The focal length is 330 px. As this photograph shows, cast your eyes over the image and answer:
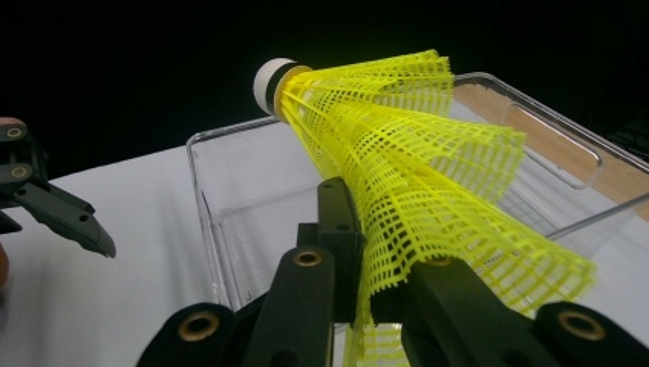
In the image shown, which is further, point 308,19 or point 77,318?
point 308,19

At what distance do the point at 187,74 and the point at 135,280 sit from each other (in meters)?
0.594

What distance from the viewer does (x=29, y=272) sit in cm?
23.3

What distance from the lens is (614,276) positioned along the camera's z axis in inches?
9.16

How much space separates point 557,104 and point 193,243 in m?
1.417

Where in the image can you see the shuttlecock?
[414, 170]

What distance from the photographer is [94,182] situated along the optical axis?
29.6 cm

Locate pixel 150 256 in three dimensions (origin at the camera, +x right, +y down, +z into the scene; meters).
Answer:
(-0.127, 0.054, 0.243)

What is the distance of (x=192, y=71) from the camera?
28.16 inches

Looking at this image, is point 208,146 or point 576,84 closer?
point 208,146

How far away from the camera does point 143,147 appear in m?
0.758

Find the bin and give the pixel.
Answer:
(207, 184)

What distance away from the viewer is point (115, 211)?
273mm

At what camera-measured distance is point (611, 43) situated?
1060 mm

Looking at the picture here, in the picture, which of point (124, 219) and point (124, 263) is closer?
point (124, 263)

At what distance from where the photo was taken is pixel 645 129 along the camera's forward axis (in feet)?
4.488

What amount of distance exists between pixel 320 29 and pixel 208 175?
636 millimetres

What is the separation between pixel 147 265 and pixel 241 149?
5.40 inches

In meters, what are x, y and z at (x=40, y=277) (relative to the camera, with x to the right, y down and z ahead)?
(-0.197, 0.066, 0.230)
